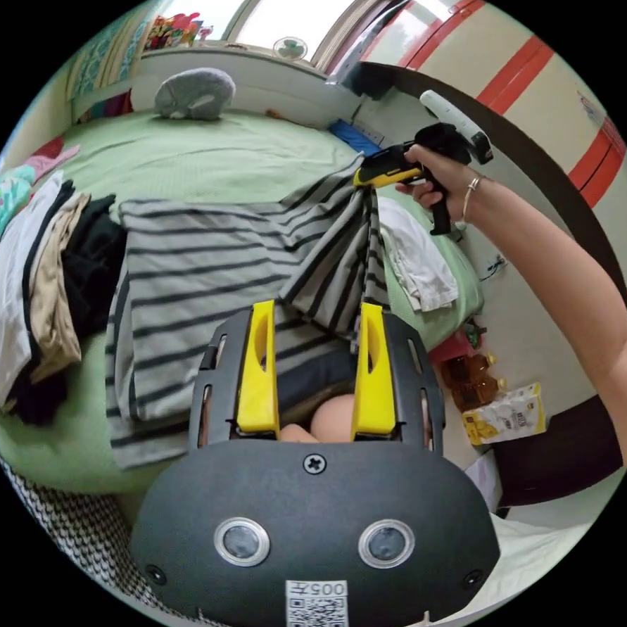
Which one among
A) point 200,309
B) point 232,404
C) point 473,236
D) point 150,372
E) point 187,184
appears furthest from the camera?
point 473,236

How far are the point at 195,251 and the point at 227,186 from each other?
232 millimetres

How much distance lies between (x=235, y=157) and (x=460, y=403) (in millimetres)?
1695

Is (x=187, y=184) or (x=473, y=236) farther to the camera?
(x=473, y=236)

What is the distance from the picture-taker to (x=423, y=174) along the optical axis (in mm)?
220

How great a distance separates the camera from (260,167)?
45.3cm

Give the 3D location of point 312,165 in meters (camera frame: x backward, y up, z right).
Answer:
(-0.591, 0.527, -0.005)

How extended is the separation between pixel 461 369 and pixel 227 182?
1435mm

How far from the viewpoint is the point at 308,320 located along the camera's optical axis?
0.291 metres

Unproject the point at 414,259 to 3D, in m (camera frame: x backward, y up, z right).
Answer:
(-0.440, 0.134, 0.248)

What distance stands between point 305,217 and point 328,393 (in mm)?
338

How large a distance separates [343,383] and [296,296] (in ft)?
0.467

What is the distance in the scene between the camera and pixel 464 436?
0.944m

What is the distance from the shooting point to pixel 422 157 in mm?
196

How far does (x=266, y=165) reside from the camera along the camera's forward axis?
470 mm

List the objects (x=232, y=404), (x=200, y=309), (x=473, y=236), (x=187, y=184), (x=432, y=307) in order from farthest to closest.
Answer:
1. (x=473, y=236)
2. (x=432, y=307)
3. (x=187, y=184)
4. (x=200, y=309)
5. (x=232, y=404)

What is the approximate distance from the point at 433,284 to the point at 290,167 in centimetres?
54.2

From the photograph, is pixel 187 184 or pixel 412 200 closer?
pixel 187 184

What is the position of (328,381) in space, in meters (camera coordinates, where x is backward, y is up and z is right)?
(-0.265, -0.095, 0.020)

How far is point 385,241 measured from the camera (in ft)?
1.449

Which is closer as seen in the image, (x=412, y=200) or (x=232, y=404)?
(x=232, y=404)

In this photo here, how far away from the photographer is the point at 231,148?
0.480 metres

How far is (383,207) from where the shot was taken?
1.570ft
